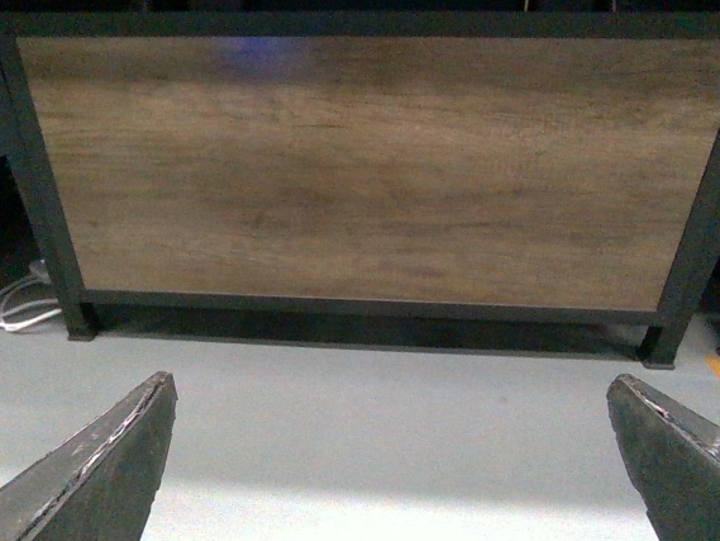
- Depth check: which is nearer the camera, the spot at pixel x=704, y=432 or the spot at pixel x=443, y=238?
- the spot at pixel x=704, y=432
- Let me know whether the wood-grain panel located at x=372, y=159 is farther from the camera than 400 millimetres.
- yes
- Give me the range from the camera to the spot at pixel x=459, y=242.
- 774 millimetres
